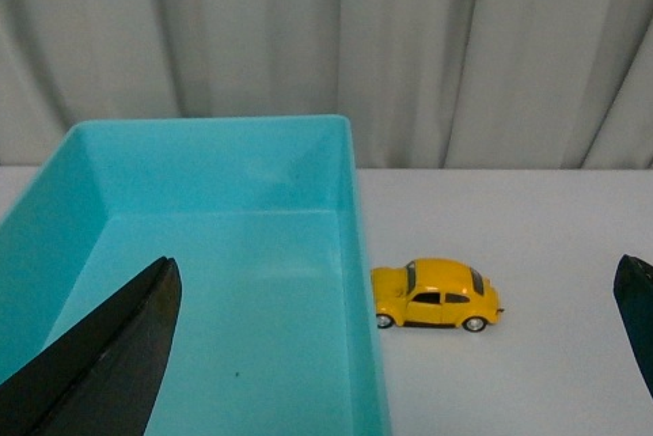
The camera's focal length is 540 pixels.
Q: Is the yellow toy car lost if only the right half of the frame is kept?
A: no
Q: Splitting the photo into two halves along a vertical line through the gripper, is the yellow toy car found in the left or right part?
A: right
